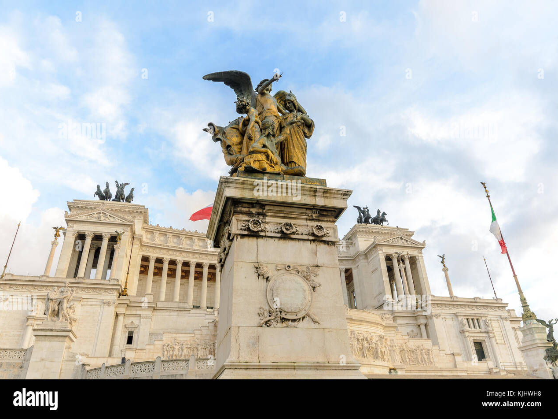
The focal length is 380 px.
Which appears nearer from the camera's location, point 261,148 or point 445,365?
point 261,148

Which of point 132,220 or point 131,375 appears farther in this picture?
point 132,220

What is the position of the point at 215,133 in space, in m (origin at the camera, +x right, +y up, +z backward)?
(-1.46, 1.75, -8.61)

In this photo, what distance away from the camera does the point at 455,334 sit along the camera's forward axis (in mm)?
53121

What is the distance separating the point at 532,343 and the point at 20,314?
1953 inches

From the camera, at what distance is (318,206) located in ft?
22.6

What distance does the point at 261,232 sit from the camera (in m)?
6.51

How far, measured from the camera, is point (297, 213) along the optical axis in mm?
6842

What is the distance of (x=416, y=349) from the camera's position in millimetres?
37536

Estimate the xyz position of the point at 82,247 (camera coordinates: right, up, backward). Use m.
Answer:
(-31.20, -6.01, -59.67)

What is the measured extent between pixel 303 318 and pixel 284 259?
1.03 meters

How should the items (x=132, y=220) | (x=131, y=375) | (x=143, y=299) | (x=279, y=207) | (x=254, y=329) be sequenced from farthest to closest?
(x=132, y=220) → (x=143, y=299) → (x=131, y=375) → (x=279, y=207) → (x=254, y=329)

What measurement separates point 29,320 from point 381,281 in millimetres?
49388

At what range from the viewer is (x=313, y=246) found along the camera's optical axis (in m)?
6.66

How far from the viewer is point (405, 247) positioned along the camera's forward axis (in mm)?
66859

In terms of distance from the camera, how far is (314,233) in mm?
6691

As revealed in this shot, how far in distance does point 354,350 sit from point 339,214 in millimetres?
27344

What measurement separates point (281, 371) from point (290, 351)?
0.33 metres

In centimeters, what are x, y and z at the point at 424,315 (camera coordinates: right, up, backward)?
(2081, -1512, -5373)

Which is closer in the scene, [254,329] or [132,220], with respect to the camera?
[254,329]

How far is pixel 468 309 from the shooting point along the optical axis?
55.7 meters

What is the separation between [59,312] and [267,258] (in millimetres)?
21098

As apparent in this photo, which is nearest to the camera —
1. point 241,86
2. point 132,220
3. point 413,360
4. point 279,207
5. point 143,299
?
point 279,207
